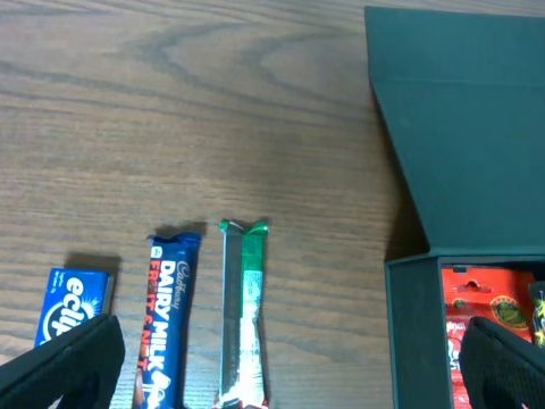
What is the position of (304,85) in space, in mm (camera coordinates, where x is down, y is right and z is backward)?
(-104, 29, -323)

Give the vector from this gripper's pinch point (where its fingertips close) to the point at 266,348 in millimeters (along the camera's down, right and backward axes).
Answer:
(74, -8, -181)

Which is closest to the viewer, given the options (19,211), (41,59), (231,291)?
(231,291)

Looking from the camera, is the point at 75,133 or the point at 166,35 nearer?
the point at 75,133

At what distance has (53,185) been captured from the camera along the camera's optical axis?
0.955 feet

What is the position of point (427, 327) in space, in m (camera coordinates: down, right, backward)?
(0.078, 0.098, -0.227)

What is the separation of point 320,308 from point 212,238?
100 mm

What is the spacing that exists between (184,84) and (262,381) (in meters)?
0.242

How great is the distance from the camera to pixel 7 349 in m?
0.265

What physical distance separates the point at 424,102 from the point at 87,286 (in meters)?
0.302

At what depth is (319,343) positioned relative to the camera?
10.99 inches

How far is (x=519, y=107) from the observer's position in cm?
32.1

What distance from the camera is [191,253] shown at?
0.274 metres

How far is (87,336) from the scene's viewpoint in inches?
3.27

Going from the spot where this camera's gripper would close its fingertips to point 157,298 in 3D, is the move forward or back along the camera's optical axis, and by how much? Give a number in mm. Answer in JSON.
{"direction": "forward", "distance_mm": 165}

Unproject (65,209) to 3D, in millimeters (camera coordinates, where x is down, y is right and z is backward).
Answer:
(4, -158, -288)

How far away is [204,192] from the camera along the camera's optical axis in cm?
29.8

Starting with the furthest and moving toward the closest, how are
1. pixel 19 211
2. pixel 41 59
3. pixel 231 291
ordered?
1. pixel 41 59
2. pixel 19 211
3. pixel 231 291

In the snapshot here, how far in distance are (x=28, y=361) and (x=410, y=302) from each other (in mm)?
232

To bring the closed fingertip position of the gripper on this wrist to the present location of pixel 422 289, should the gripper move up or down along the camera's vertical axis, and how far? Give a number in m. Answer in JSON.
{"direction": "down", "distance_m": 0.020}

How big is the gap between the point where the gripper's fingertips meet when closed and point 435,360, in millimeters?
164

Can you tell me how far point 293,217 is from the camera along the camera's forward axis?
0.978ft

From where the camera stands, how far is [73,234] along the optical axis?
28.4 centimetres

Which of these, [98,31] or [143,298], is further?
[98,31]

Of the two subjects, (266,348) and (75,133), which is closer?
(266,348)

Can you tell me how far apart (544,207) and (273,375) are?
228mm

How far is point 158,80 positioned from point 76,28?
8.4 centimetres
